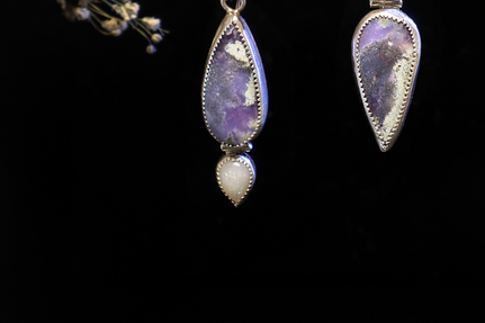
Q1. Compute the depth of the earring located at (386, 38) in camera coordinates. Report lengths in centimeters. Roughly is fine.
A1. roughly 18 cm

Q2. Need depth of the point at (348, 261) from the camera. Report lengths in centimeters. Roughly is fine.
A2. roughly 19 cm

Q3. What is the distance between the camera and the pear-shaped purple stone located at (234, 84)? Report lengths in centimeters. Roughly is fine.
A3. roughly 18 cm

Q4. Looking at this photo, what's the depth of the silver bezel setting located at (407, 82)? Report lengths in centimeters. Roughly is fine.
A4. roughly 18 cm

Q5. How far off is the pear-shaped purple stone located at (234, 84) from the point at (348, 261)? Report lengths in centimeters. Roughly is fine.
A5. roughly 4 cm

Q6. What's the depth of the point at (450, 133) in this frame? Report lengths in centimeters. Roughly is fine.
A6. roughly 18 cm

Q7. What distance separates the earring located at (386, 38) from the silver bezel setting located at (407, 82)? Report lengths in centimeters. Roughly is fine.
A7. roughly 1 cm

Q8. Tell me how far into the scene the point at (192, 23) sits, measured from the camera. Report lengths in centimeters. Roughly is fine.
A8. roughly 19 cm

